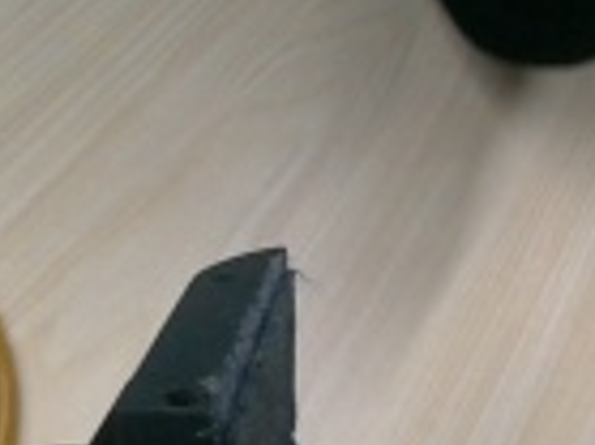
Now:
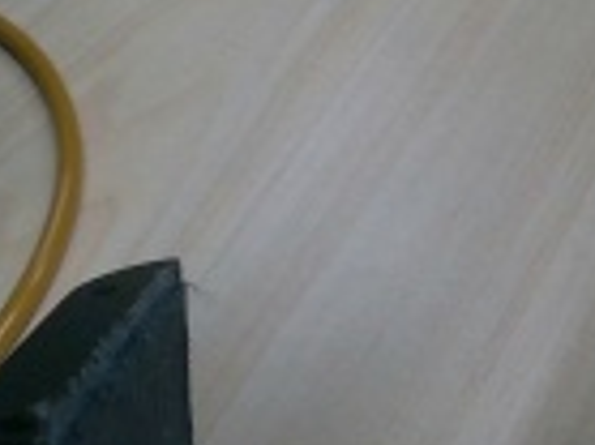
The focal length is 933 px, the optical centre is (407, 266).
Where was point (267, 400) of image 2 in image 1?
out of view
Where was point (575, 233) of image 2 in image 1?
out of view
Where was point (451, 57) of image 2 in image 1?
[362, 290]
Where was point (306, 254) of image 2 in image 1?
out of view
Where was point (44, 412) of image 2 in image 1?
on the gripper
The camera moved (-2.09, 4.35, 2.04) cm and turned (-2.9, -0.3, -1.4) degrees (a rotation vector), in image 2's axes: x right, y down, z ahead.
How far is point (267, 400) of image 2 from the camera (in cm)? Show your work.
In image 1: out of view, so can't triangulate
Depth: about 17.0 cm
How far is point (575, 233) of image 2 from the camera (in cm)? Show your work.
In image 1: out of view, so can't triangulate
Depth: about 19.3 cm
